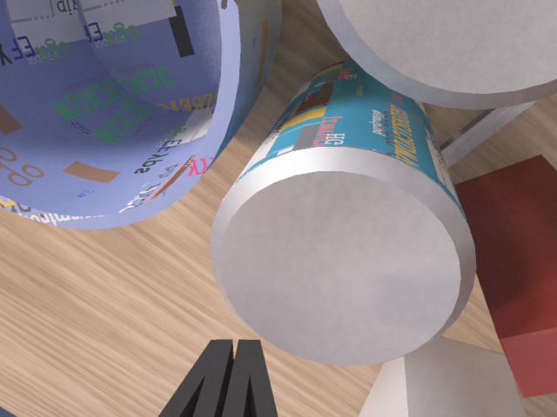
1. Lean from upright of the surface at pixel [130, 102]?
approx. 10°
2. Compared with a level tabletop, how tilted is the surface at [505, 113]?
approx. 0°
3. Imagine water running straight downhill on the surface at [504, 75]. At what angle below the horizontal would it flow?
approx. 0°
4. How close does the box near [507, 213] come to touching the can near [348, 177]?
approx. 2 centimetres
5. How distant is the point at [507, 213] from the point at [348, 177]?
approx. 11 centimetres
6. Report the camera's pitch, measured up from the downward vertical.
approx. 30°
